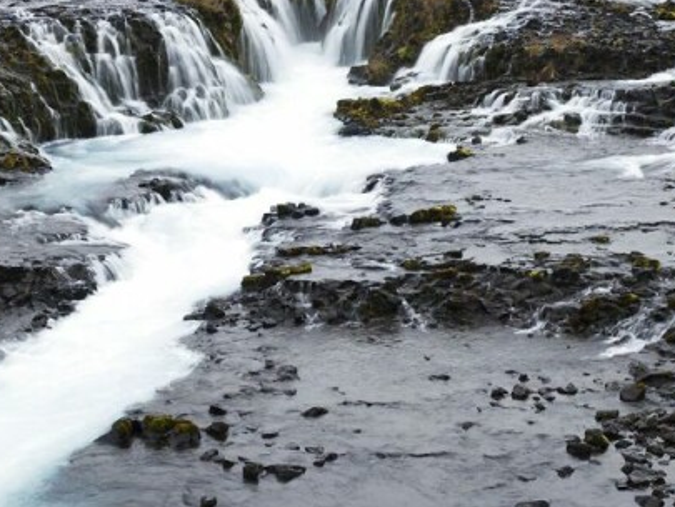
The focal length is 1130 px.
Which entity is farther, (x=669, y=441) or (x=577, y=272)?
(x=577, y=272)

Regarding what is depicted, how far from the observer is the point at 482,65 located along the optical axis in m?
28.4

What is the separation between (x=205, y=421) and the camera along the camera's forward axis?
43.7 ft

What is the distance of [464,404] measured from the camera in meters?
13.4

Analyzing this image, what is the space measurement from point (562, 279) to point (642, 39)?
13.9m

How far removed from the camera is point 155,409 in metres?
13.7

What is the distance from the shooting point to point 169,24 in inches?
1174

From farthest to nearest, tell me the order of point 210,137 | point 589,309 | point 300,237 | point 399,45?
1. point 399,45
2. point 210,137
3. point 300,237
4. point 589,309

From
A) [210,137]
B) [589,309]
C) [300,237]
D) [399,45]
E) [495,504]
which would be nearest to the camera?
[495,504]

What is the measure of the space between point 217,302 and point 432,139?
30.1ft

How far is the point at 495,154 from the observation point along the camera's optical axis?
2310 cm

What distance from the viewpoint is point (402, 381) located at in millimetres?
14128

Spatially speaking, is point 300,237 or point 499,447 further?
point 300,237

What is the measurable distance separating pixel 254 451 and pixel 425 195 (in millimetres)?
9035

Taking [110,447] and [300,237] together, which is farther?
[300,237]

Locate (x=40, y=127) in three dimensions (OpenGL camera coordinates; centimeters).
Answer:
(-678, 287, -2555)

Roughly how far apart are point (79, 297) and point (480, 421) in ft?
23.1

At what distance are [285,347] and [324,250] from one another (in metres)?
3.18

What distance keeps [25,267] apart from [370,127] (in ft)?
34.4

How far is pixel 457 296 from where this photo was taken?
15.9m

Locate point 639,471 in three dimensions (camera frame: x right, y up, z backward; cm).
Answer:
(301, -216, -1162)

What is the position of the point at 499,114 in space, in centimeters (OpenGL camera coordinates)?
(366, 316, -2566)

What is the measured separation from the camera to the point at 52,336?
52.7 ft
